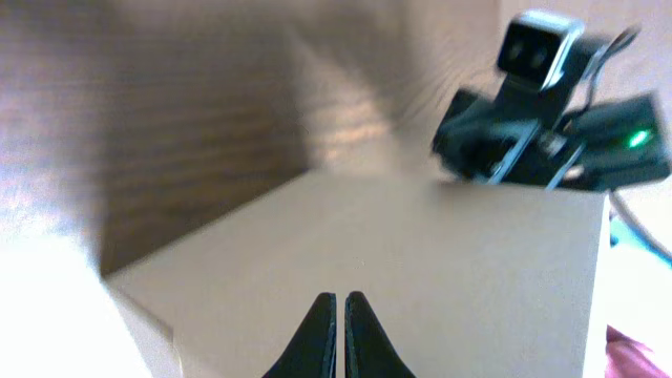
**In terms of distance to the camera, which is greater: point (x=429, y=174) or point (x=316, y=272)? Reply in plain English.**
From the camera's viewpoint, the farther of point (x=429, y=174) and point (x=316, y=272) is point (x=429, y=174).

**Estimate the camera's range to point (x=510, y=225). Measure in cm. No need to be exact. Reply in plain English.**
From the viewpoint of this photo, point (x=510, y=225) is 18 centimeters away.

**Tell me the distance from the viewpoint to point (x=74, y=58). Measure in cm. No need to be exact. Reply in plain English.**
Looking through the camera, point (x=74, y=58) is about 18 centimeters away.

